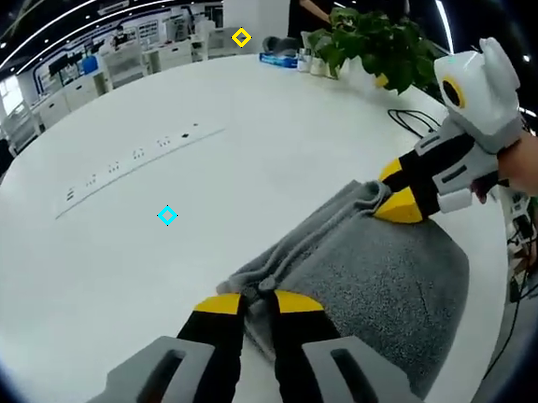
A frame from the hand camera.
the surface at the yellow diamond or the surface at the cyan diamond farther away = surface at the yellow diamond
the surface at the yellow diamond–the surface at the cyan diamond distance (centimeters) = 277.5
